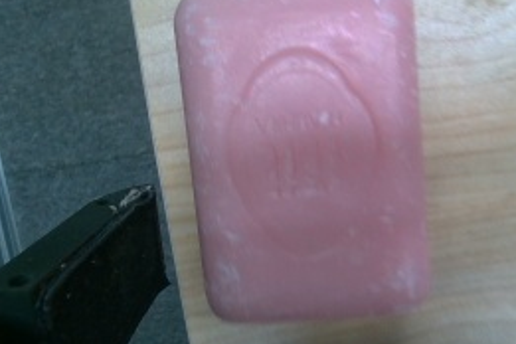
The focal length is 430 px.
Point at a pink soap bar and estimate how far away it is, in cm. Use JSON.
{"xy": [301, 145], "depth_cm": 9.2}
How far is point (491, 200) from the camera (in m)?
0.121
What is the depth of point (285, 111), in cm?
9.1
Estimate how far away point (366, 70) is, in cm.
9.0
